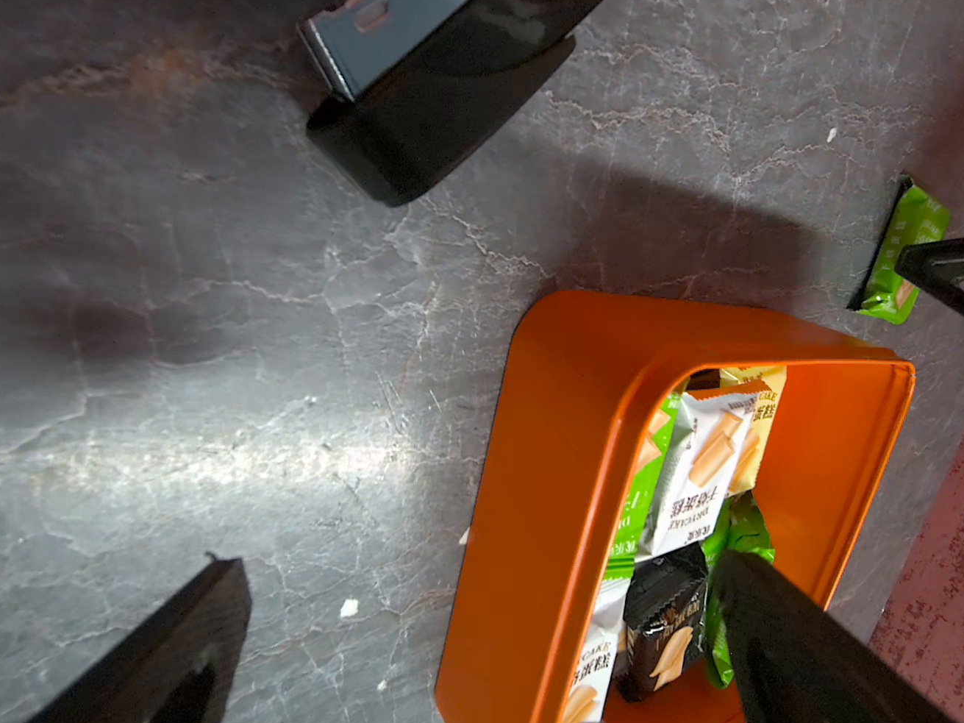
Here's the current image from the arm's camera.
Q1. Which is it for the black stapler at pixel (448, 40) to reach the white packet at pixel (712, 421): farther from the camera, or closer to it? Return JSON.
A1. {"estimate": "farther"}

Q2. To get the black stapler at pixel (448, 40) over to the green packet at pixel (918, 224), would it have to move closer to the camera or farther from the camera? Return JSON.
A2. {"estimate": "farther"}

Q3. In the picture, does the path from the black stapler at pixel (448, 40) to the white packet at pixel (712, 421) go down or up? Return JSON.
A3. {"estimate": "down"}

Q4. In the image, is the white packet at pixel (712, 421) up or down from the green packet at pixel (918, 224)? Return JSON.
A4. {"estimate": "down"}

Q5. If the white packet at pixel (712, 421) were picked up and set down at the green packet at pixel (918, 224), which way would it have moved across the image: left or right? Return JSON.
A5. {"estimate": "right"}

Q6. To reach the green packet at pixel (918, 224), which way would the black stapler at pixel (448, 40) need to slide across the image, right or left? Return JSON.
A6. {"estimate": "right"}

